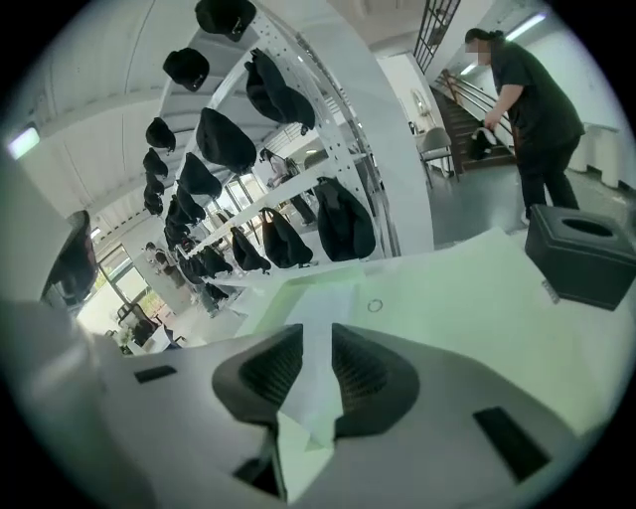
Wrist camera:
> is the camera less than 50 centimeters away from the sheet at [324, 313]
yes
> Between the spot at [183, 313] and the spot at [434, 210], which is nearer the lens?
the spot at [434, 210]
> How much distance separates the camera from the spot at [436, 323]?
18.0 centimeters
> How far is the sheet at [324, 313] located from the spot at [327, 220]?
23.7 centimeters
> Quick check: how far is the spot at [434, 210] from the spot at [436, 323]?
186.0 centimeters
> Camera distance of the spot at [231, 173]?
118.9 centimeters
